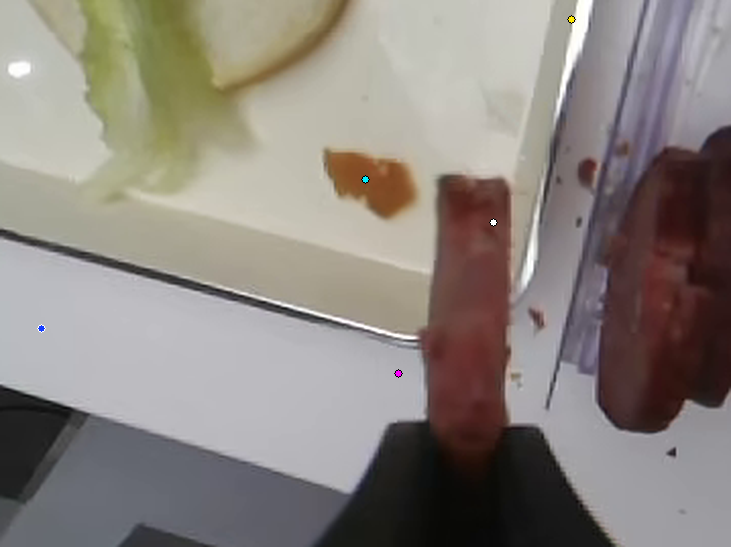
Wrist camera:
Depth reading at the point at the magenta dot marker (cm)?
Approx. 27.2cm.
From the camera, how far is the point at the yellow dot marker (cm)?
Approx. 22.6cm.
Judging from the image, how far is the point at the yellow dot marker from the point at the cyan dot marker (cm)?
Approx. 6.6cm.
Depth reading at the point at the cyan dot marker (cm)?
Approx. 25.4cm.
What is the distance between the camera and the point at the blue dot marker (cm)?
Approx. 30.4cm.
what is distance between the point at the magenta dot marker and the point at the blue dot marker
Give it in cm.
Approx. 10.8cm.
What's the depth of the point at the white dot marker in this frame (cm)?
Approx. 12.2cm.
